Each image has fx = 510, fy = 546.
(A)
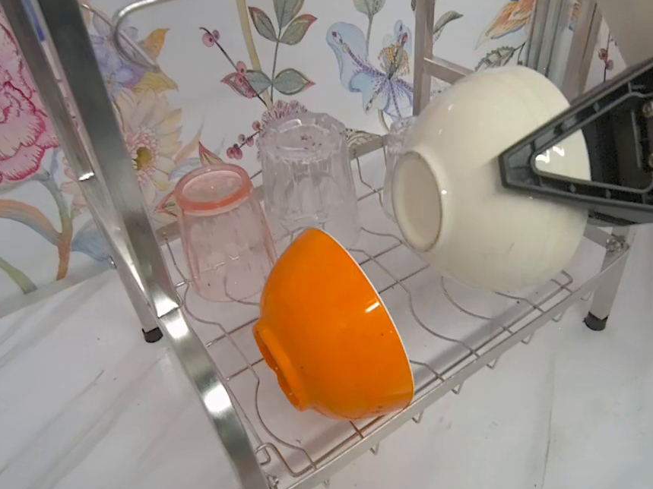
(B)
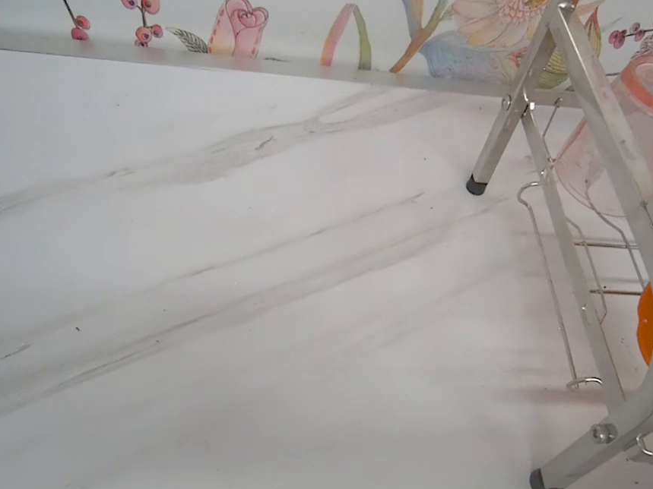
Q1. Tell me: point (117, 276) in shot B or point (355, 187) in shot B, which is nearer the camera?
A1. point (117, 276) in shot B

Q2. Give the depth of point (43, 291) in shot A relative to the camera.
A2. 549 millimeters

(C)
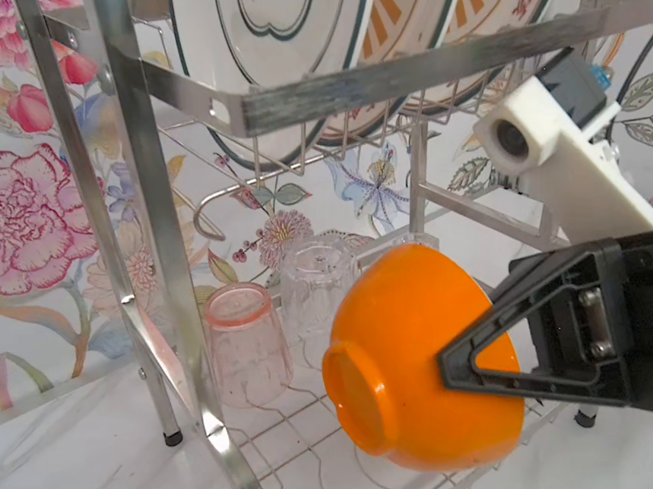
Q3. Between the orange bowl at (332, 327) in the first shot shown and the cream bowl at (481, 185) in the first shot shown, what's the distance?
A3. 96 millimeters

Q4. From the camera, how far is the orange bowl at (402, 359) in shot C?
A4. 222 millimeters

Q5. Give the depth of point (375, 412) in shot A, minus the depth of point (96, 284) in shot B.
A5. -64 millimeters

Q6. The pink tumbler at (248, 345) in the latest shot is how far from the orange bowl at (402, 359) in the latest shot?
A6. 217 millimeters

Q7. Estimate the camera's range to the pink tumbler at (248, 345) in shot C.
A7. 414 millimeters

